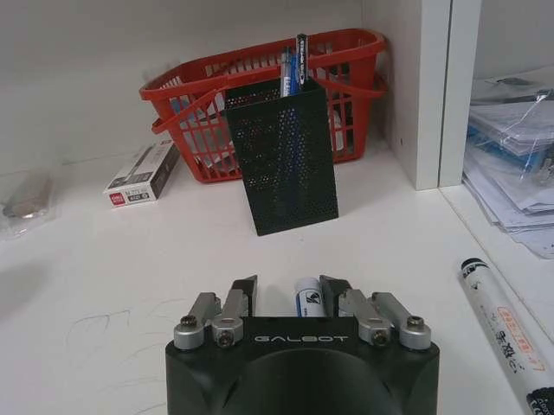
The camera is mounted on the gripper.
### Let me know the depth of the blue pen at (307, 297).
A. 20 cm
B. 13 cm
A. 20 cm

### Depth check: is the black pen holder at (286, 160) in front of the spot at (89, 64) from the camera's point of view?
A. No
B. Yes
B. Yes

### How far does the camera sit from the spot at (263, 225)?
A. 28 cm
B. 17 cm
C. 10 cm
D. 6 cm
A. 28 cm

